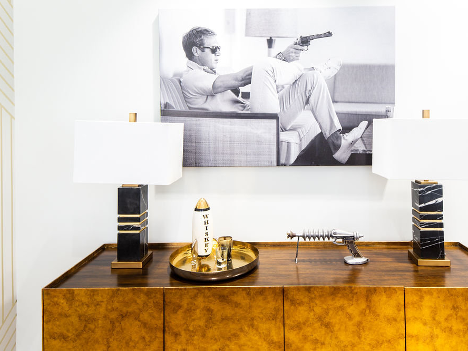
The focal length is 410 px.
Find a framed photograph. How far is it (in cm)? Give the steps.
Pixel: (276, 83)
Edge pixels: (160, 86), (393, 81)
Span in the image = √((393 − 160)² + (86 − 81)²) = 233 px
True span ≈ 117.8 cm
Distance = focal length × true span ÷ span in the image = 410 × 117.8 ÷ 233 = 207.3 cm
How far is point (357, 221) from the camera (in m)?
2.154
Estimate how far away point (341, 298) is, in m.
1.633
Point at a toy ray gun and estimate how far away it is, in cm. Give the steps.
Pixel: (337, 240)
Edge pixels: (286, 233), (367, 259)
Span in the image = √((367 − 286)² + (259 − 233)²) = 85 px
True span ≈ 39.0 cm
Distance = focal length × true span ÷ span in the image = 410 × 39.0 ÷ 85 = 188.1 cm
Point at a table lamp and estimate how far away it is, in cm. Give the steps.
Pixel: (129, 169)
Edge pixels: (130, 115), (136, 267)
Span in the image = √((136 − 130)² + (267 − 115)²) = 152 px
True span ≈ 64.4 cm
Distance = focal length × true span ÷ span in the image = 410 × 64.4 ÷ 152 = 173.7 cm
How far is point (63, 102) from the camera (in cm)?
210.2
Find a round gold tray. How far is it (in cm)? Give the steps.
Pixel: (209, 264)
Edge pixels: (171, 267), (258, 260)
Span in the image = √((258 − 171)² + (267 − 260)²) = 87 px
True span ≈ 38.3 cm
Distance = focal length × true span ÷ span in the image = 410 × 38.3 ÷ 87 = 180.5 cm
